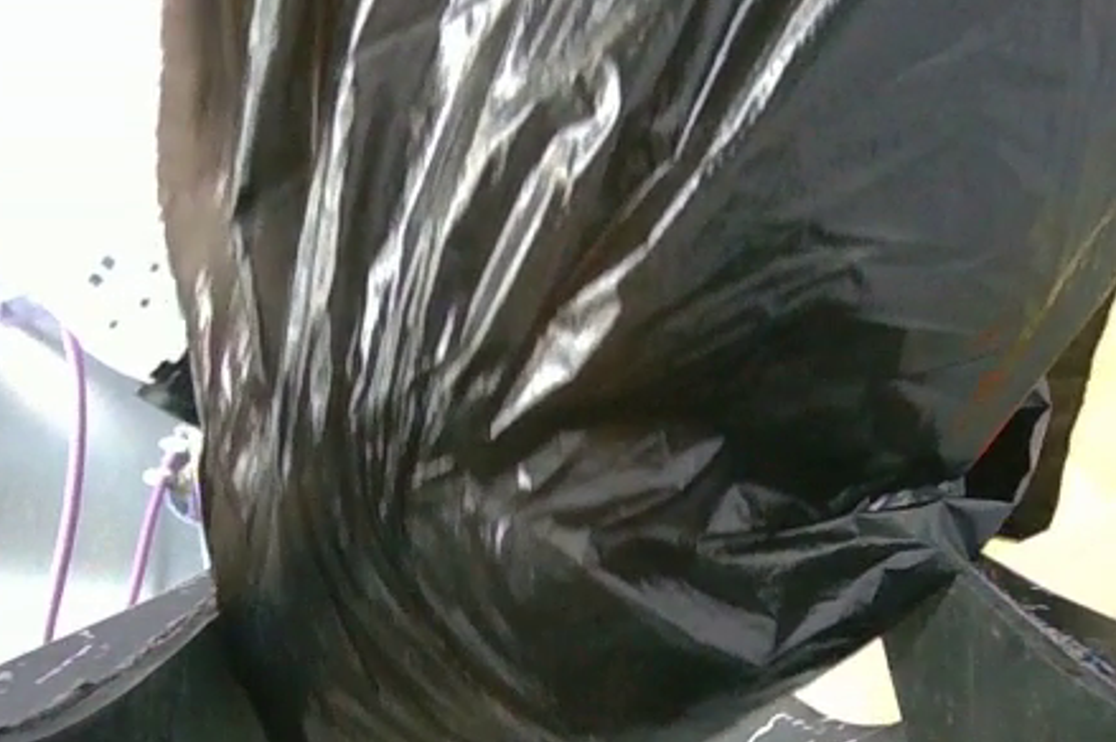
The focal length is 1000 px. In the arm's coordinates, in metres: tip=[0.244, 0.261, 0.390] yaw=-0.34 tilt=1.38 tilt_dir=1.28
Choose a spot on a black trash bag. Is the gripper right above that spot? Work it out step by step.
Black trash bag: at (659, 166)
Going straight down, the gripper lands at: (610, 541)
Error right in the image ~ 0.027 m
Error up in the image ~ 0.002 m
Image right, in the arm's axes = (cos(yaw), sin(yaw)) = (cos(-0.34), sin(-0.34)) = (0.943, -0.333)
Image up, in the arm's axes = (-sin(yaw), cos(yaw)) = (0.333, 0.943)
Move = error right * image right + error up * image up = 0.027 * (0.943, -0.333) + 0.002 * (0.333, 0.943) = (0.026, -0.007) m
Goal = tip + move = (0.244, 0.261) + (0.026, -0.007) = (0.270, 0.254) m
Distance to move = sqrt(0.026**2 + (-0.007)**2) = 0.027 m
Lined up (within 0.02 m)? 0.027 >= 0.02, so no
